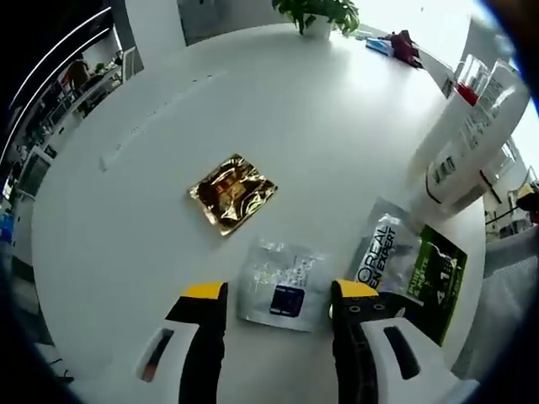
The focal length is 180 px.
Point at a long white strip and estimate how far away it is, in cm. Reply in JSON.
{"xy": [154, 115], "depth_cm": 23.5}
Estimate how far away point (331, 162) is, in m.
0.17
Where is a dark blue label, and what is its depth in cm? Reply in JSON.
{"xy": [287, 302], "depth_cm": 11.6}
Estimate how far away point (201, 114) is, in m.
0.22
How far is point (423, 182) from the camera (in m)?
0.16
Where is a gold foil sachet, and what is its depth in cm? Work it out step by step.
Location: (231, 192)
Endpoints: (206, 215), (257, 169)
Span in the image = sqrt((257 - 206)^2 + (215 - 169)^2) = 69 px
True span: about 6.5 cm
Distance = focal length * true span / span in the image = 180 * 6.5 / 69 = 17.0 cm
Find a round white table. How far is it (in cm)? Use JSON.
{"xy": [125, 218], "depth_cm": 14.9}
